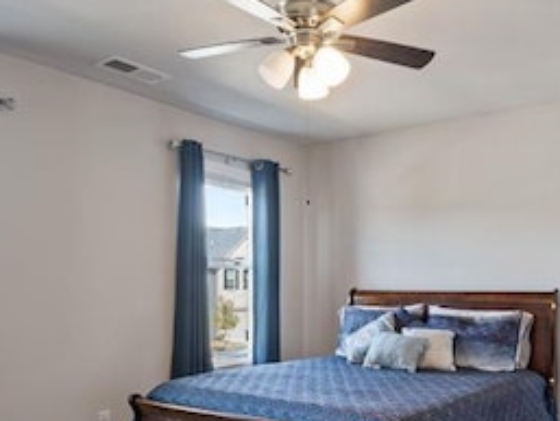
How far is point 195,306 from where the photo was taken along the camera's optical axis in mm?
4281

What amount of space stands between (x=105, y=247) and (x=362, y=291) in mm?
2065

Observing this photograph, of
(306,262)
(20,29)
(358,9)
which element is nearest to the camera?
(358,9)

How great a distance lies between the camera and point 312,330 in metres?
5.37

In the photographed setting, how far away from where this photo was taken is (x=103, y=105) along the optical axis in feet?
13.2

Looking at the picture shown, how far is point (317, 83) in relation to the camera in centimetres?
256

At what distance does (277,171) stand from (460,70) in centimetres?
180

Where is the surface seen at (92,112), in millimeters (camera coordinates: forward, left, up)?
(3942, 1117, 568)

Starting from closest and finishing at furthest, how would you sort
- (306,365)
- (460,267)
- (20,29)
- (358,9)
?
(358,9) < (20,29) < (306,365) < (460,267)

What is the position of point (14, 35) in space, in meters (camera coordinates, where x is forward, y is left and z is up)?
(3.33, 1.32, 0.85)

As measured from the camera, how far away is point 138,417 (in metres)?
3.13

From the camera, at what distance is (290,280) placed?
17.4 ft

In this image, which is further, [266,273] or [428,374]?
[266,273]

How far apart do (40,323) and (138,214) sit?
95 cm

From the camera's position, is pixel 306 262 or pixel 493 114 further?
pixel 306 262

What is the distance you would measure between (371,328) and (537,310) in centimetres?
111

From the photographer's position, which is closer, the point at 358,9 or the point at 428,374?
the point at 358,9

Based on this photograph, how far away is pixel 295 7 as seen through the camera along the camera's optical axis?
2.54 m

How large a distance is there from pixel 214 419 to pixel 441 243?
2.51 meters

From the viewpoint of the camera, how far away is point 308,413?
260cm

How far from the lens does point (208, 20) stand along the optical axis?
307 centimetres

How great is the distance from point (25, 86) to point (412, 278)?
2.95 metres

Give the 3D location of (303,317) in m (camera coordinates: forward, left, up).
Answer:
(5.40, -0.22, -0.95)
